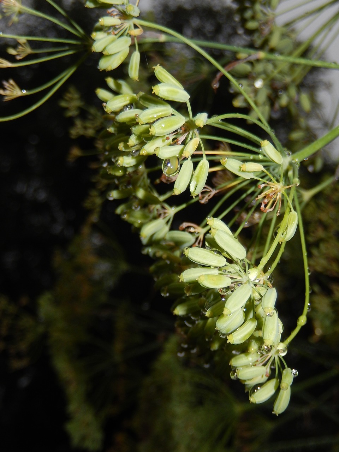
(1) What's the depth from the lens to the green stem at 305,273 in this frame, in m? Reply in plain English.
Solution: Along the camera's viewing axis, the green stem at 305,273 is 0.089 metres out.
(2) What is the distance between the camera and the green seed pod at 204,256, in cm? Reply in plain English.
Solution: From the lens, the green seed pod at 204,256 is about 8.3 centimetres away.
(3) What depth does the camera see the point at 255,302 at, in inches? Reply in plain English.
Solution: In this image, the depth of the point at 255,302 is roughly 3.4 inches.
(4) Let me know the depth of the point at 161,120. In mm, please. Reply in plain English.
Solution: In this image, the depth of the point at 161,120 is roughly 87 millimetres.
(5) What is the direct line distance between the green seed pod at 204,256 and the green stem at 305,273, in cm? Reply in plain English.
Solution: A string stretched from the green seed pod at 204,256 to the green stem at 305,273 would measure 1.6 centimetres.
